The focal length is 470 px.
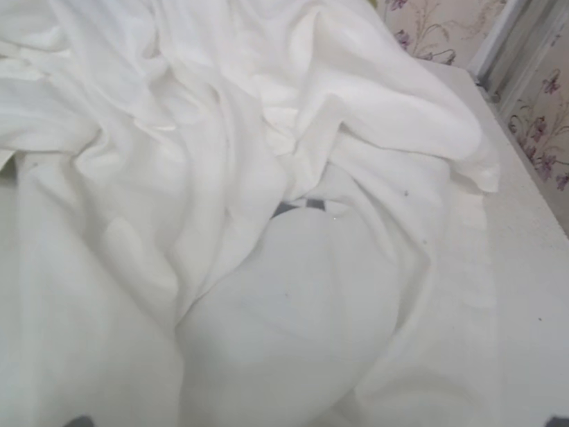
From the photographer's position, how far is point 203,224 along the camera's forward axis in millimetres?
196

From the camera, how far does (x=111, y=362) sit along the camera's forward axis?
14.6 cm

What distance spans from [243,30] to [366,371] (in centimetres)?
16.1

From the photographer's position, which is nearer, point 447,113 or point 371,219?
point 371,219

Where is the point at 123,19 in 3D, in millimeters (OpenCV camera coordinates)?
(-76, -87, 221)

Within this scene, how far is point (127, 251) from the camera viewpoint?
0.180 m

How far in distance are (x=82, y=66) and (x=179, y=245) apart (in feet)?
0.299

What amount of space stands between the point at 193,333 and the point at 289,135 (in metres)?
0.100

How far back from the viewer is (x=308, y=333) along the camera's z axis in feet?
0.635

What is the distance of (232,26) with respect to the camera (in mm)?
231

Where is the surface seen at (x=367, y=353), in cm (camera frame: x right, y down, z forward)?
(3.5, 5.3, 19.3)

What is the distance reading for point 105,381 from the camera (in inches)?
5.62

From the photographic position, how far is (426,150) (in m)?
0.245

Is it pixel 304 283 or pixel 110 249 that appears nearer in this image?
pixel 110 249

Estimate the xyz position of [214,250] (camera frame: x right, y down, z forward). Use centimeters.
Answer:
(-2.8, 1.4, 19.8)

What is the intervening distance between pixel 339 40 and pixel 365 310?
12.8 cm

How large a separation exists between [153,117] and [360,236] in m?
0.105

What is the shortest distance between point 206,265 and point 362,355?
0.072 m

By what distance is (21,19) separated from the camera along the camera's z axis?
0.689ft

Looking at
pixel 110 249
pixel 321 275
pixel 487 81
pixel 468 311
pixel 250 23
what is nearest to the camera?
pixel 110 249

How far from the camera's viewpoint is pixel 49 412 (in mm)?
131

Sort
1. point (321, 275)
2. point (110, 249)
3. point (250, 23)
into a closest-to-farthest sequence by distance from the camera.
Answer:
point (110, 249)
point (321, 275)
point (250, 23)
